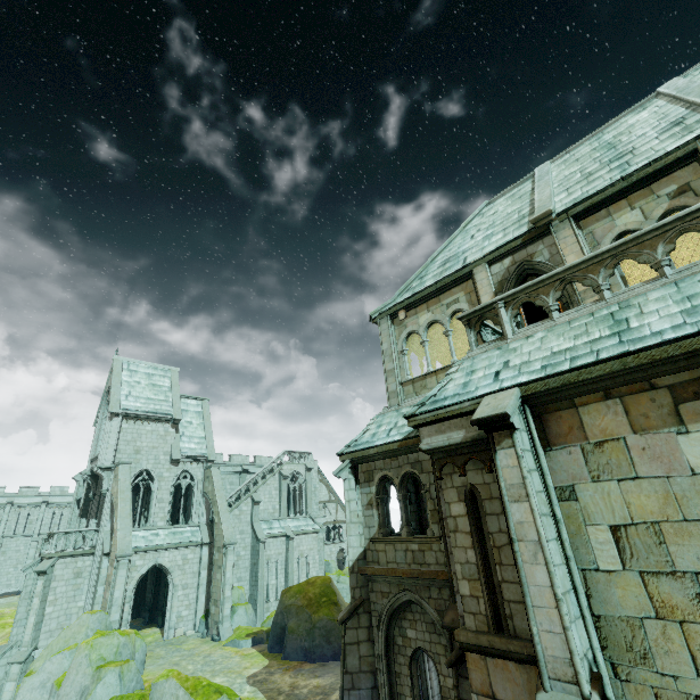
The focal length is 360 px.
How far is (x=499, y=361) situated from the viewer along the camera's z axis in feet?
26.6

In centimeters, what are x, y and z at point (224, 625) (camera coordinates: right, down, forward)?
(-846, 1859, 2476)

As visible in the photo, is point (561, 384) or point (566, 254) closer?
point (561, 384)

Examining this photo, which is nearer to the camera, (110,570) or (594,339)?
(594,339)

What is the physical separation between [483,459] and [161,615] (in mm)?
33928

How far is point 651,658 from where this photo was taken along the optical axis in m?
5.13

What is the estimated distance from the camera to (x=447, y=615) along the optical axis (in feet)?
29.4

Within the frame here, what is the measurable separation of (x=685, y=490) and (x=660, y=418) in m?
1.03

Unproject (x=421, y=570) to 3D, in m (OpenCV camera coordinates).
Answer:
(1.95, 6.00, 9.98)

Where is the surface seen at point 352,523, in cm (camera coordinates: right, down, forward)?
(7, 573, 1214)

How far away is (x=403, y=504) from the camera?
11.3 metres

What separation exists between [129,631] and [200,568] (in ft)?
34.2

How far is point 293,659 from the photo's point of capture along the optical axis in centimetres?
1994

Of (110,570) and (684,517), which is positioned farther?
(110,570)

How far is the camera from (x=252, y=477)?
35472mm

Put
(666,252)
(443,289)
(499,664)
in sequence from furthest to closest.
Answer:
1. (443,289)
2. (666,252)
3. (499,664)

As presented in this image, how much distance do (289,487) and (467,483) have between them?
37.0 metres

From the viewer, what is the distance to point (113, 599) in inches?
837

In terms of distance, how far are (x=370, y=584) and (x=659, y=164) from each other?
46.2 feet

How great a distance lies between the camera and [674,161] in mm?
8939

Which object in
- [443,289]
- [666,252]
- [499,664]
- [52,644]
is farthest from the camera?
[52,644]

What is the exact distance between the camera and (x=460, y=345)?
54.9 ft

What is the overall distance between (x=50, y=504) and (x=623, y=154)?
231ft
